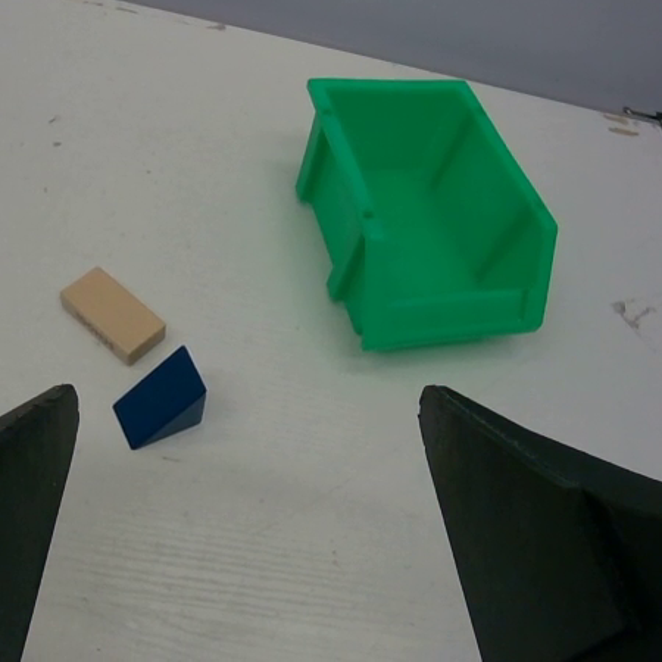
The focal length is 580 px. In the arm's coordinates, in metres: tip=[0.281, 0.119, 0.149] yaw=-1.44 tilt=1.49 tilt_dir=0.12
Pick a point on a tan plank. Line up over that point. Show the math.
Tan plank: pixel (114, 314)
Spot straight below the gripper: (207, 544)
Offset right in the image ~ -0.061 m
Offset up in the image ~ 0.121 m
Image right, in the arm's axes = (cos(yaw), sin(yaw)) = (cos(-1.44), sin(-1.44)) = (0.130, -0.991)
Image up, in the arm's axes = (-sin(yaw), cos(yaw)) = (0.991, 0.130)
Move = offset right * image right + offset up * image up = -0.061 * (0.130, -0.991) + 0.121 * (0.991, 0.130) = (0.112, 0.076) m
Goal = tip + move = (0.281, 0.119) + (0.112, 0.076) = (0.393, 0.195) m
Distance to move = sqrt(0.112**2 + 0.076**2) = 0.135 m
Lined up before the move (within 0.02 m)? 0.135 >= 0.02, so no
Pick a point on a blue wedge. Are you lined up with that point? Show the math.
Blue wedge: pixel (161, 399)
Spot straight below the gripper: (207, 544)
Offset right in the image ~ -0.029 m
Offset up in the image ~ 0.065 m
Image right, in the arm's axes = (cos(yaw), sin(yaw)) = (cos(-1.44), sin(-1.44)) = (0.130, -0.991)
Image up, in the arm's axes = (-sin(yaw), cos(yaw)) = (0.991, 0.130)
Move = offset right * image right + offset up * image up = -0.029 * (0.130, -0.991) + 0.065 * (0.991, 0.130) = (0.061, 0.037) m
Goal = tip + move = (0.281, 0.119) + (0.061, 0.037) = (0.342, 0.156) m
Distance to move = sqrt(0.061**2 + 0.037**2) = 0.071 m
Lined up (within 0.02 m)? 0.071 >= 0.02, so no
